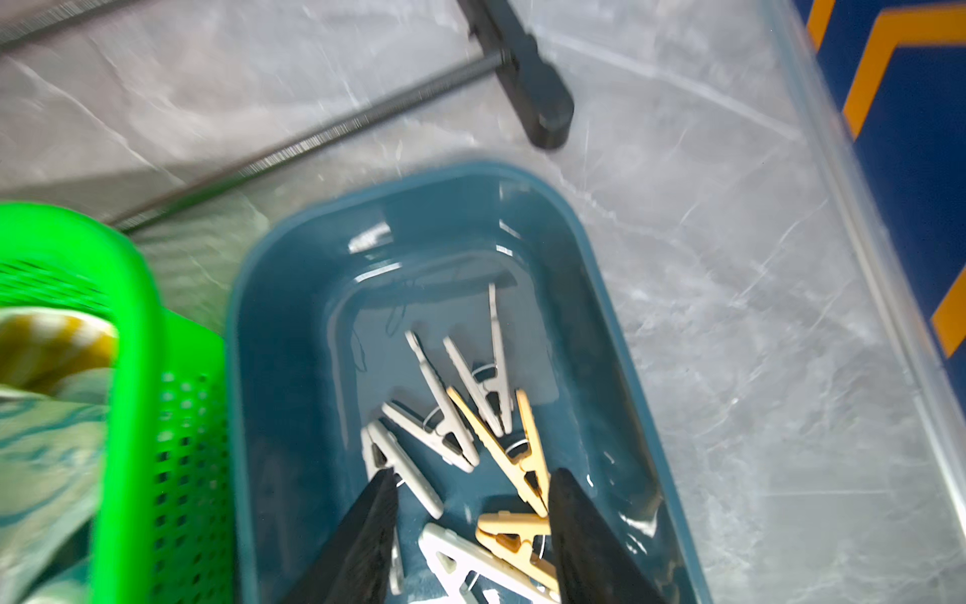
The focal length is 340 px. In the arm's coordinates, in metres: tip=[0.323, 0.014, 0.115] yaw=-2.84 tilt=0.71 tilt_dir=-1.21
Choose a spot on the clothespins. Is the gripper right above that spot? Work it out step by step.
Clothespins: at (471, 418)
Where the gripper would land: (482, 438)
Error right in the image ~ -0.007 m
Error up in the image ~ 0.009 m
Image right, in the arm's axes = (cos(yaw), sin(yaw)) = (cos(-2.84), sin(-2.84)) = (-0.955, -0.297)
Image up, in the arm's axes = (-sin(yaw), cos(yaw)) = (0.297, -0.955)
Move = error right * image right + error up * image up = -0.007 * (-0.955, -0.297) + 0.009 * (0.297, -0.955) = (0.009, -0.007) m
Target = tip + move = (0.323, 0.014) + (0.009, -0.007) = (0.332, 0.007) m
Distance to move = sqrt(0.009**2 + (-0.007)**2) = 0.011 m
Lined up (within 0.02 m)? 0.011 < 0.02, so yes
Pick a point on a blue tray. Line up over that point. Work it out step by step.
Blue tray: at (292, 313)
Where the gripper would land: (482, 438)
Error right in the image ~ -0.102 m
Error up in the image ~ 0.059 m
Image right, in the arm's axes = (cos(yaw), sin(yaw)) = (cos(-2.84), sin(-2.84)) = (-0.955, -0.297)
Image up, in the arm's axes = (-sin(yaw), cos(yaw)) = (0.297, -0.955)
Move = error right * image right + error up * image up = -0.102 * (-0.955, -0.297) + 0.059 * (0.297, -0.955) = (0.115, -0.026) m
Target = tip + move = (0.323, 0.014) + (0.115, -0.026) = (0.438, -0.012) m
Distance to move = sqrt(0.115**2 + (-0.026)**2) = 0.118 m
Already lined up (within 0.02 m)? 0.118 >= 0.02, so no
